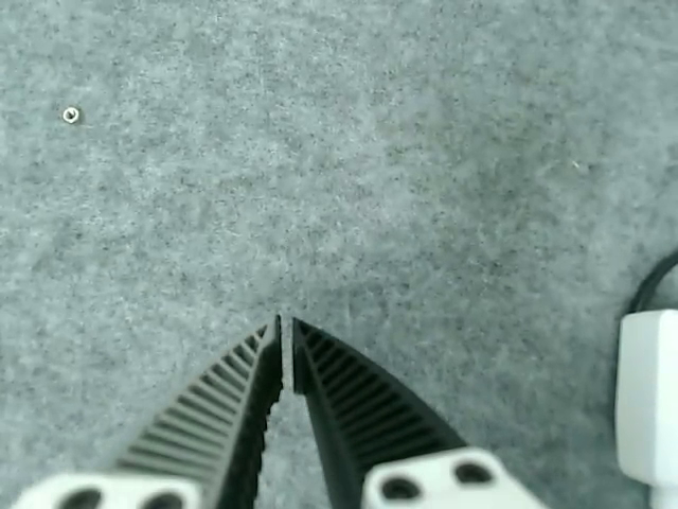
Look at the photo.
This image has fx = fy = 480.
Find the distance between the surface at x=292, y=175 and the camera. roughly 168 millimetres
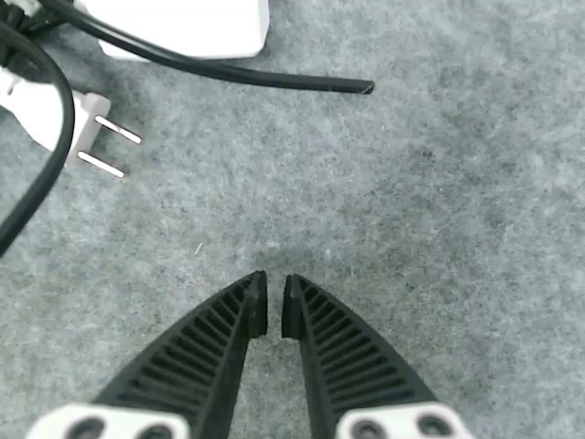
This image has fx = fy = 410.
Find the distance between the surface at x=491, y=53 and the camera. roughly 153 millimetres
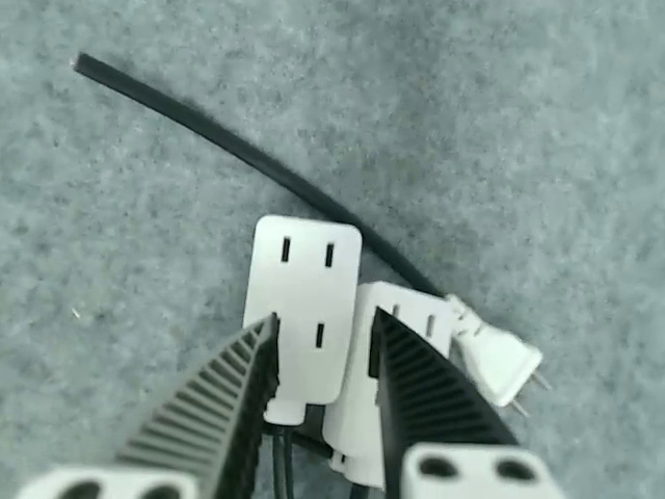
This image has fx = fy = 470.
Find the distance between the loose plug @ x=496, y=360 and the camera. roughly 162 millimetres
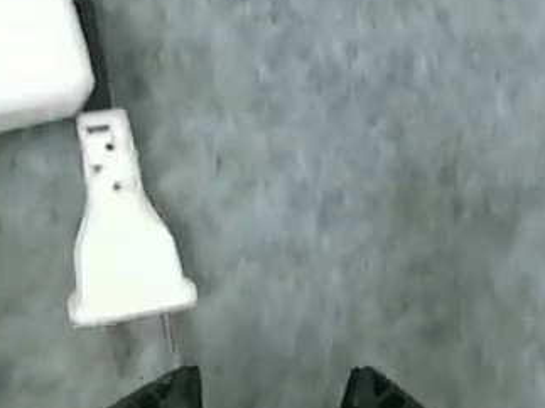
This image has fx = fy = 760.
Find the distance between the surface at x=247, y=90 and the camera. roughly 168 millimetres
